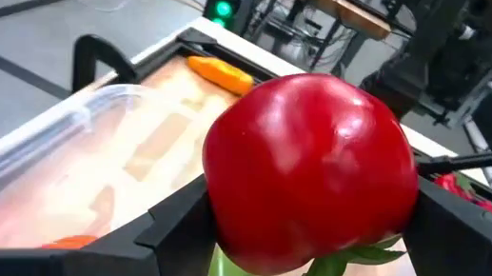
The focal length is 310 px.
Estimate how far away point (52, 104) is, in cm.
139.2
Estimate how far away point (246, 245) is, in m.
0.083
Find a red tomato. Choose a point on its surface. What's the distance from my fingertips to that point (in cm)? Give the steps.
Where the fingertips would meet: at (308, 188), depth ~ 11.0 cm
Red tomato: at (310, 165), depth ~ 7.6 cm
Ahead = object depth - fingertip depth = 7.6 - 11.0 = -3.4 cm
Right of the fingertips ~ -0.3 cm
Down from the fingertips ~ -1.2 cm
Total distance = sqrt(ahead**2 + right**2 + down**2) = sqrt((-3.4)**2 + (-0.3)**2 + (-1.2)**2) = 3.6 cm
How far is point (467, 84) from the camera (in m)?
1.663
